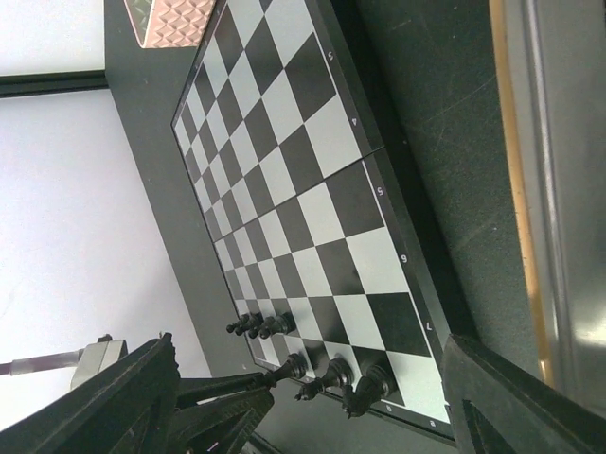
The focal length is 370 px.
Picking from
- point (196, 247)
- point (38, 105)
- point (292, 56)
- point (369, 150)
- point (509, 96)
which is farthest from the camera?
point (38, 105)

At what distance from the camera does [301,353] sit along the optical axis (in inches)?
11.13

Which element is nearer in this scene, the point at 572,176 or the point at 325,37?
the point at 572,176

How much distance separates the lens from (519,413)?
61mm

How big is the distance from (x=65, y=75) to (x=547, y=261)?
91.8cm

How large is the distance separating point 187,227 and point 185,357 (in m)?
0.365

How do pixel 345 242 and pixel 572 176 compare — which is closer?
pixel 572 176

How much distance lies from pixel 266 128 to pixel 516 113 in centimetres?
17.1

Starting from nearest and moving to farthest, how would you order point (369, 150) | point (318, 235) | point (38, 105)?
point (369, 150)
point (318, 235)
point (38, 105)

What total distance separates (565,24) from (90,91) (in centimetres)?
90.3

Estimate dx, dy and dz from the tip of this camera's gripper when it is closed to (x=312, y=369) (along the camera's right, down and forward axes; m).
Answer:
(0.007, 0.071, 0.179)

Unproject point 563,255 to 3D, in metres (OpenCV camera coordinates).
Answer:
(0.061, 0.006, 0.085)

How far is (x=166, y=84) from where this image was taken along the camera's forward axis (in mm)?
424

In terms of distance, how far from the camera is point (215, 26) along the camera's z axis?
248 millimetres

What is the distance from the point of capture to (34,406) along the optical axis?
25.55 inches

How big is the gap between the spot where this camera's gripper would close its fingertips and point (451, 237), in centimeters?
9.3

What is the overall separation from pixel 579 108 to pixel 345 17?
106 mm

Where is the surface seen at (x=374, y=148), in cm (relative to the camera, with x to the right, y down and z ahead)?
(3.3, -3.4, 16.1)

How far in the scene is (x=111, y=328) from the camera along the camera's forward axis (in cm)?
71.8

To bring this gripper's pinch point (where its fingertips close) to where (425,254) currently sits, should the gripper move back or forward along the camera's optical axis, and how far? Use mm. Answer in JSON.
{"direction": "forward", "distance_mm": 61}

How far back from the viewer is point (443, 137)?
14.7 centimetres

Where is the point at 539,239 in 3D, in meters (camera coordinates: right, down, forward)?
(0.053, 0.003, 0.080)

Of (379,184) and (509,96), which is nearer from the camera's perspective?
(509,96)

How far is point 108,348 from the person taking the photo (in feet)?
0.757

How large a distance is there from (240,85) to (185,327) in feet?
2.118

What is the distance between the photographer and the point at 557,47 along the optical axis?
8.5 centimetres

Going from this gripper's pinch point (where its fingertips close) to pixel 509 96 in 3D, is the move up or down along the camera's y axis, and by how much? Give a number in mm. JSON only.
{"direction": "up", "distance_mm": 60}
